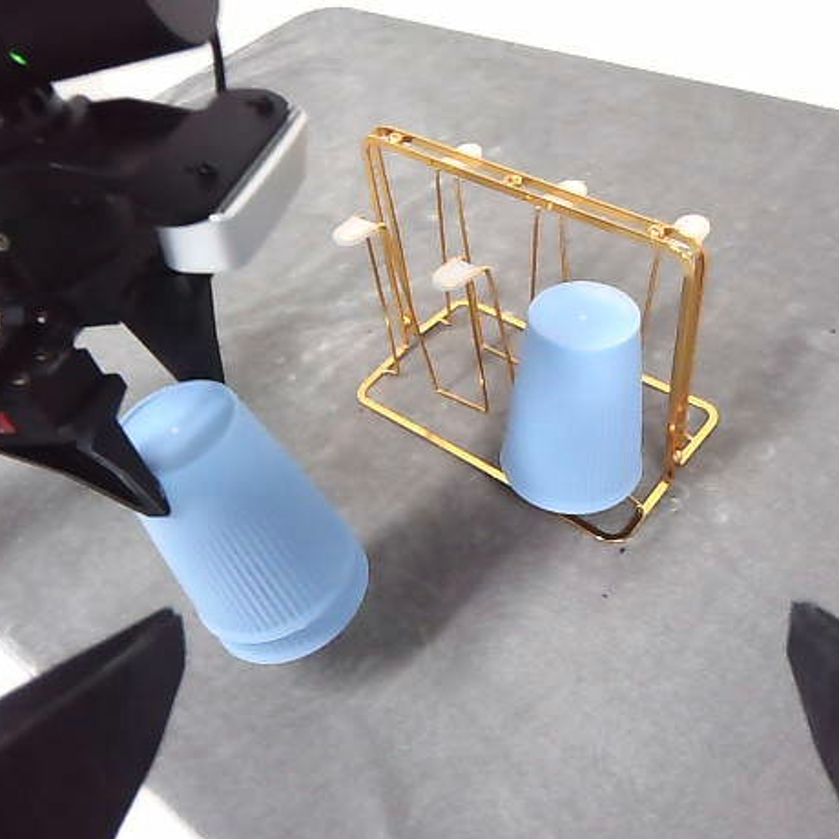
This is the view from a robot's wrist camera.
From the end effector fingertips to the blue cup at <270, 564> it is 10.1 inches.
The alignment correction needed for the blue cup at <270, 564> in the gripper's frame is 3.7 inches to the left and 4.4 inches down.
